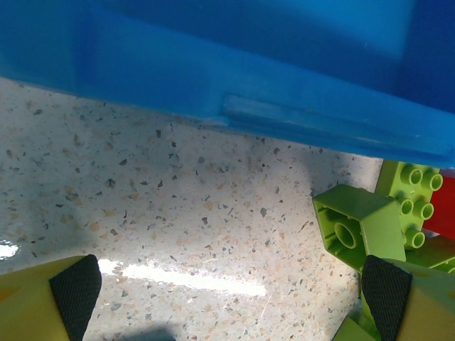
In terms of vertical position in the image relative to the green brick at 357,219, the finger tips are further down.
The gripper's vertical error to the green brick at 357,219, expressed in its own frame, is 0.004 m up.
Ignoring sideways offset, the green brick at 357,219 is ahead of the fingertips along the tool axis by 0.025 m.
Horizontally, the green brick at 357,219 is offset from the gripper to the right.
